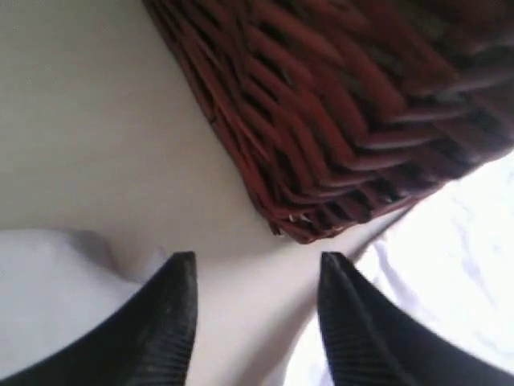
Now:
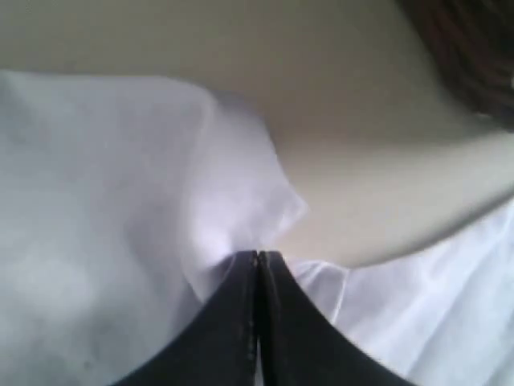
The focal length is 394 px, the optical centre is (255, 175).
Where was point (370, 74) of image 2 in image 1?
[196, 203]
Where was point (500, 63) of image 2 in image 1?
[277, 203]
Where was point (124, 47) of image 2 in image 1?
out of view
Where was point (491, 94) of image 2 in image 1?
[279, 220]
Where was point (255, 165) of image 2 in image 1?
[97, 299]
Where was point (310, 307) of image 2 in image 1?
on the gripper
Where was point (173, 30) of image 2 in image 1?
[14, 181]
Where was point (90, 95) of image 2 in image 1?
out of view
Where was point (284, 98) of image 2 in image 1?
[122, 233]
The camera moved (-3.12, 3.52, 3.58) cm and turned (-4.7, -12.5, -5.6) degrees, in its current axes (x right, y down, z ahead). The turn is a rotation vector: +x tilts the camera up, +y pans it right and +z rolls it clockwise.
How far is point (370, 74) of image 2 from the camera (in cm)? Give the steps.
Match in image 1: (196, 203)
Lens distortion: small
Corrected for the turn = (196, 203) rotated by (4.7, 12.5, 5.6) degrees = (282, 169)
Disparity in y = 169 - 74 = 95 px
Pixels from centre = 169 - 175 = -6 px
Depth = (focal length * move down - pixels from centre * move ahead) / disparity = (394 * 3.52 - (-6) * 3.58) / 95 = (1386.88 - (-21.48)) / 95 = 1408.36 / 95 = 14.8 cm
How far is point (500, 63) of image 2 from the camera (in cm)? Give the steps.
Match in image 1: (277, 203)
Lens distortion: small
Corrected for the turn = (277, 203) rotated by (4.7, 12.5, 5.6) degrees = (364, 177)
Disparity in x = 364 - 500 = -136 px
Pixels from centre = 364 - 255 = 109 px
Depth = (focal length * move right - pixels from centre * move ahead) / disparity = (394 * (-3.12) - 109 * 3.58) / (-136) = (-1229.28 - 390.22) / (-136) = -1619.5 / (-136) = 11.9 cm
